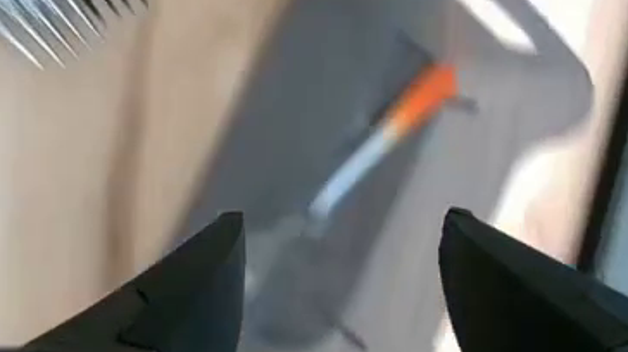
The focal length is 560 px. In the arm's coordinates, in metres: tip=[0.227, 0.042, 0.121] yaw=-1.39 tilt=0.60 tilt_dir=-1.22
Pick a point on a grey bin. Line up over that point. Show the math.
Grey bin: at (318, 187)
Spot straight below the gripper: (127, 107)
Offset right in the image ~ 0.095 m
Offset up in the image ~ -0.054 m
Image right, in the arm's axes = (cos(yaw), sin(yaw)) = (cos(-1.39), sin(-1.39)) = (0.180, -0.984)
Image up, in the arm's axes = (-sin(yaw), cos(yaw)) = (0.984, 0.180)
Move = offset right * image right + offset up * image up = 0.095 * (0.180, -0.984) + (-0.054) * (0.984, 0.180) = (-0.036, -0.103) m
New position = tip + move = (0.227, 0.042) + (-0.036, -0.103) = (0.191, -0.061) m
Length of the move = sqrt((-0.036)**2 + (-0.103)**2) = 0.109 m
Lined up to begin with (within 0.02 m)? 0.109 >= 0.02, so no
